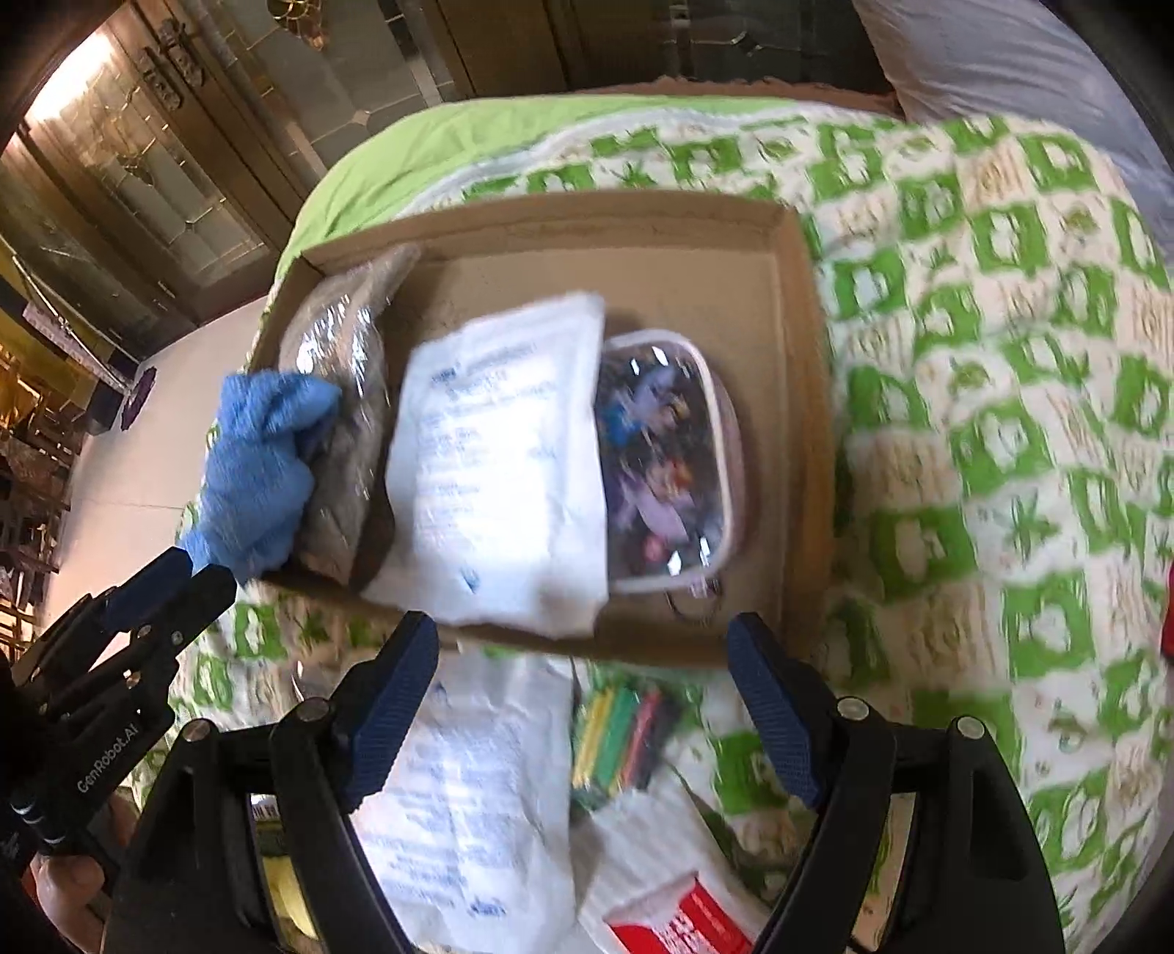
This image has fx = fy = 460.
> Looking at the cartoon-printed pouch at (670, 445), how wide is it in centimetres? Return JSON.
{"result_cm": 5.2}
> How long would the cartoon-printed pouch at (670, 445) be if I held it up to a ruler in centimetres? Return JSON.
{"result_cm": 9.6}
> The cartoon-printed pouch at (670, 445) or the cardboard box at (719, 269): which one is farther away from the camera? Return JSON.
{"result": "cardboard box"}
> For this image, determine the depth of the towel at (275, 419). Use centimetres. Return JSON.
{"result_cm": 17.0}
